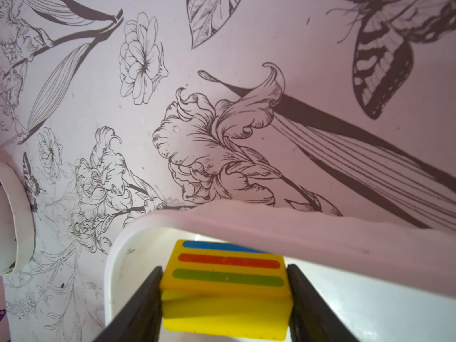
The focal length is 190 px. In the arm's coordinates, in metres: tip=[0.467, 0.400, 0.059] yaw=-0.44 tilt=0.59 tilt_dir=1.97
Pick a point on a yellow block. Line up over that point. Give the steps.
Yellow block: at (222, 313)
Spot straight below the gripper: (225, 277)
Gap right in the picture: about 0.006 m
Gap up in the picture: about -0.005 m
Picture right, in the arm's axes = (cos(yaw), sin(yaw)) = (cos(-0.44), sin(-0.44)) = (0.905, -0.426)
Picture up, in the arm's axes = (-sin(yaw), cos(yaw)) = (0.426, 0.905)
Move = gap right * picture right + gap up * picture up = 0.006 * (0.905, -0.426) + (-0.005) * (0.426, 0.905) = (0.003, -0.007) m
New position = tip + move = (0.467, 0.400) + (0.003, -0.007) = (0.470, 0.393) m
Length of the move = sqrt(0.003^2 + (-0.007)^2) = 0.008 m
Lined up before the move (within 0.02 m)? 0.008 < 0.02, so yes
